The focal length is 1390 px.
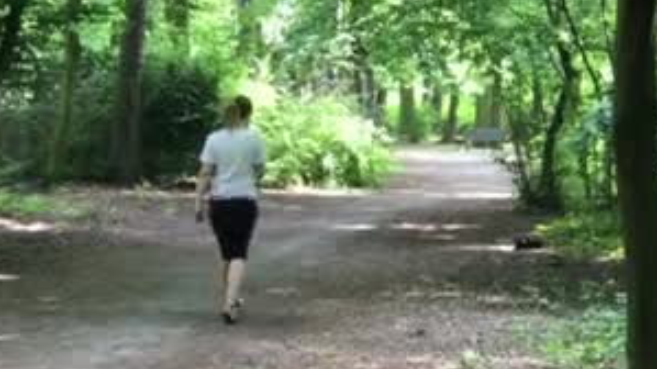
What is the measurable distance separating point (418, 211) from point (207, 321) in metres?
12.4

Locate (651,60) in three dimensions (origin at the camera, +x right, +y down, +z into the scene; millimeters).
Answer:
(1222, -472, 5354)

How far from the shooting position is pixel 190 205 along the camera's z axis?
22008 mm

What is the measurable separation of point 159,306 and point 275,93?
16.2m

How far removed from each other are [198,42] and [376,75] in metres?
5.71

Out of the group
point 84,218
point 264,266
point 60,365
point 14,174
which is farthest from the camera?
point 14,174

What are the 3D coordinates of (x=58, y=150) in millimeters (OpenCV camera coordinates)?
(-4817, -603, 24530)

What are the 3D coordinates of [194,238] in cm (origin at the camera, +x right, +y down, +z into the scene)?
(-171, 69, 1765)

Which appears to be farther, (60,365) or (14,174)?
(14,174)

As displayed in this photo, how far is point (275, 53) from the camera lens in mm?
31900

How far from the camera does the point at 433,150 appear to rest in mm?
52743

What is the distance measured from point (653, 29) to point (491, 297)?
8.28 meters

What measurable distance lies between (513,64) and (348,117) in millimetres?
7635

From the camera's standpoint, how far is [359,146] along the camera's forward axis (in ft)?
93.0

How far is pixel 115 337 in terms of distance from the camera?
10210 mm

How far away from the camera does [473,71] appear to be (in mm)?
22351

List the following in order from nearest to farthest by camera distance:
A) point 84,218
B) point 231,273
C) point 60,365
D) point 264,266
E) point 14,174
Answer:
point 60,365, point 231,273, point 264,266, point 84,218, point 14,174

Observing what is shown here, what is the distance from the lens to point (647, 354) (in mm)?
5541

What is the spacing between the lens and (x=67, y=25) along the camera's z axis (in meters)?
15.4

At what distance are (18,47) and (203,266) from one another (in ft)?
10.4

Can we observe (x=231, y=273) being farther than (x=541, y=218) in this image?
No

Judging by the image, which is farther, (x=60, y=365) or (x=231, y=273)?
(x=231, y=273)

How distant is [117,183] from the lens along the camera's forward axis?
24.4 m
